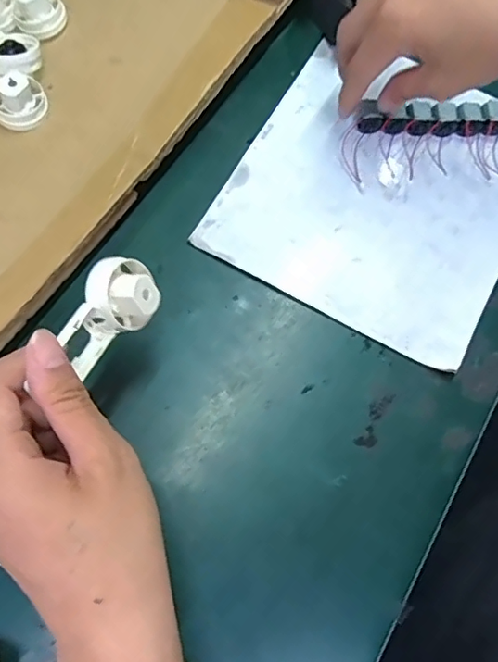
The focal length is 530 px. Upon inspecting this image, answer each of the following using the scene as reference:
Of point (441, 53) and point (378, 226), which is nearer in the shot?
point (441, 53)

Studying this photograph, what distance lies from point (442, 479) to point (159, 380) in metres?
0.199

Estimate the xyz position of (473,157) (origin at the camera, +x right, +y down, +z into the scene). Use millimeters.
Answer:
(176, -135, 436)

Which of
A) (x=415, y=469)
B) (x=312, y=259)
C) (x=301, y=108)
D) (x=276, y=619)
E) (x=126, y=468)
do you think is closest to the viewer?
(x=126, y=468)

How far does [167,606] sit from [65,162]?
1.002 ft

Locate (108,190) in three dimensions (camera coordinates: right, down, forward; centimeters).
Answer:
(-9.8, -9.8, 37.7)

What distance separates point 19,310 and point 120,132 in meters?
0.154

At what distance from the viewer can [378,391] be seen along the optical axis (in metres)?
0.366

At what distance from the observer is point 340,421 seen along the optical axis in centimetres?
35.8

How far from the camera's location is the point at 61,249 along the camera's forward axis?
13.94 inches

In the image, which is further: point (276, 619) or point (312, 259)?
point (312, 259)

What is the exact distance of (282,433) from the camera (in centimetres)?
35.2

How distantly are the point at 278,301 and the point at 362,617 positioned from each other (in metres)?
0.210

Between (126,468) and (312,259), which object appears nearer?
(126,468)

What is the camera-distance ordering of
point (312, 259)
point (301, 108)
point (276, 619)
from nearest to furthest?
1. point (276, 619)
2. point (312, 259)
3. point (301, 108)

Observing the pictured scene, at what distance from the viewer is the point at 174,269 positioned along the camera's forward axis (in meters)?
0.383

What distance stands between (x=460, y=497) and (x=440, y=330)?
0.441 ft

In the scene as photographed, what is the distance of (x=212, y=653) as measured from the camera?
303mm

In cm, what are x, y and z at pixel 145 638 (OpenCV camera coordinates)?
(-4.2, 12.4, 20.7)

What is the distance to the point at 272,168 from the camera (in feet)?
1.385

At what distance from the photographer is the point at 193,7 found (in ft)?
1.439

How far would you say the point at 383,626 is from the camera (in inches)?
12.31
